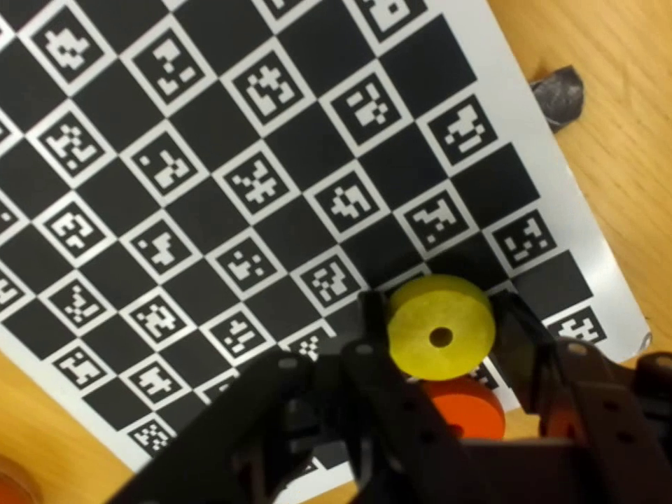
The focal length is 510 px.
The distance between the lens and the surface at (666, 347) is 19.6 cm.
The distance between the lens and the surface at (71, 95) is 15.1 cm.
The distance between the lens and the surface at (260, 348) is 18.3 cm.
